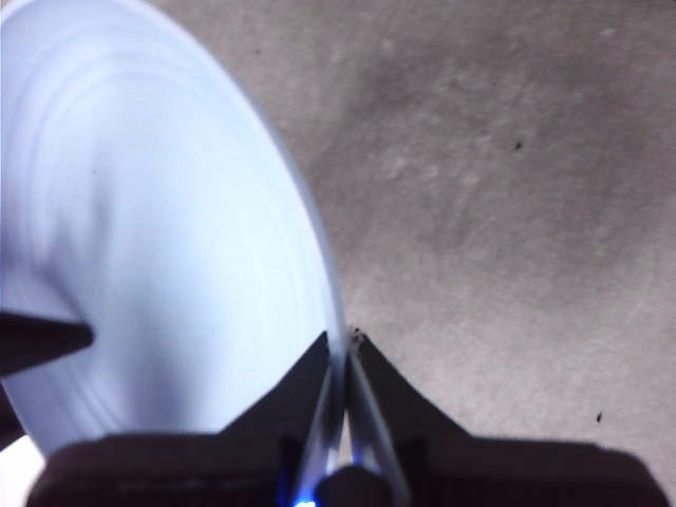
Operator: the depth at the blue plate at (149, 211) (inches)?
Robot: 7.5 inches
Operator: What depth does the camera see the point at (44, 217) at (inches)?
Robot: 8.6 inches
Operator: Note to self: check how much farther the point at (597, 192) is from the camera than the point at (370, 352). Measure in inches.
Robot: 6.2 inches
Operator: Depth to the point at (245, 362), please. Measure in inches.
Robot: 6.9 inches
